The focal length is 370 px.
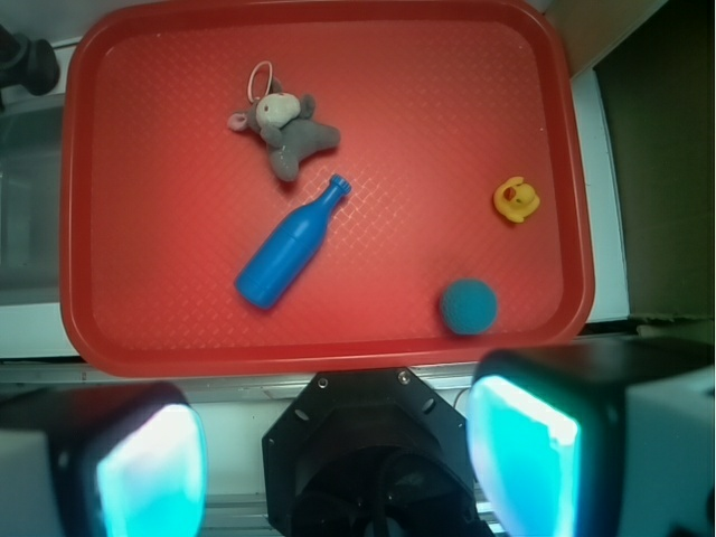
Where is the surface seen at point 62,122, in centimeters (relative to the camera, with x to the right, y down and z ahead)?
(-23.3, -12.7, 28.9)

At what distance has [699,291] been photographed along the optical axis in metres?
0.227

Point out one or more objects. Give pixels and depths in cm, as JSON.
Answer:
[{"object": "blue bottle", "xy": [289, 247], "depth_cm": 25.7}]

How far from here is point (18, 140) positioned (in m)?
0.288

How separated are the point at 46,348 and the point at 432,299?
307 mm

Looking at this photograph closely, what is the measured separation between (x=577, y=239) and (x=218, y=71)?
0.314m

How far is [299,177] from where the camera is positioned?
28.6 cm

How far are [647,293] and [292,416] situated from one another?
289 millimetres

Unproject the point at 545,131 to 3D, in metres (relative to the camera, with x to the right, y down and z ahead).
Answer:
(0.168, -0.117, 0.292)

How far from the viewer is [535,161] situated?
0.290 m

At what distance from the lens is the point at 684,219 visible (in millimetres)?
237

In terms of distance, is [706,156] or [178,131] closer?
[706,156]

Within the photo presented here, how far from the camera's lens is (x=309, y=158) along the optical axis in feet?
0.941

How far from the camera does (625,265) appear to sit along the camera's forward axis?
29.3 cm

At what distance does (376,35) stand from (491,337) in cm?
26.0

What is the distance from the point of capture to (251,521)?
0.881 feet
